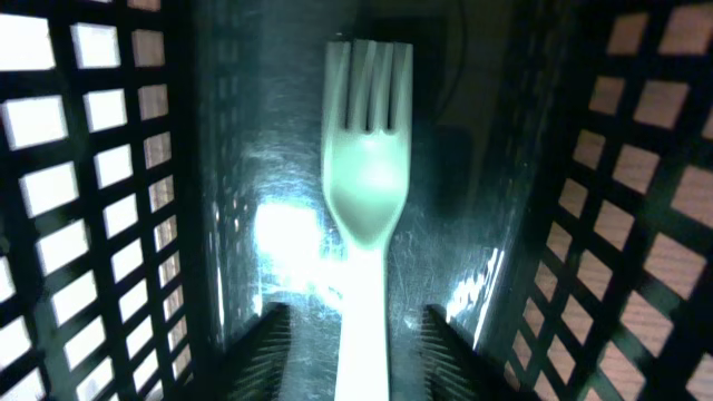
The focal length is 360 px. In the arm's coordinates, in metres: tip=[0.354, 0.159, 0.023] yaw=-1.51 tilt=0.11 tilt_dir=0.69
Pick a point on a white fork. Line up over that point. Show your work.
White fork: at (364, 148)
Going straight down, the gripper lands at: (359, 271)
Offset right in the picture ≈ 0.003 m
Offset up in the picture ≈ 0.046 m
Picture right, in the arm's axes = (cos(yaw), sin(yaw)) = (cos(-1.51), sin(-1.51)) = (0.061, -0.998)
Picture up, in the arm's axes = (-sin(yaw), cos(yaw)) = (0.998, 0.061)
Move = offset right · picture right + offset up · picture up = 0.003 · (0.061, -0.998) + 0.046 · (0.998, 0.061) = (0.046, 0.000) m
New position = tip + move = (0.354, 0.159) + (0.046, 0.000) = (0.400, 0.159) m
Distance to move = √(0.046² + 0.000²) = 0.046 m
Lined up before moving (within 0.02 m)? 0.046 ≥ 0.02, so no
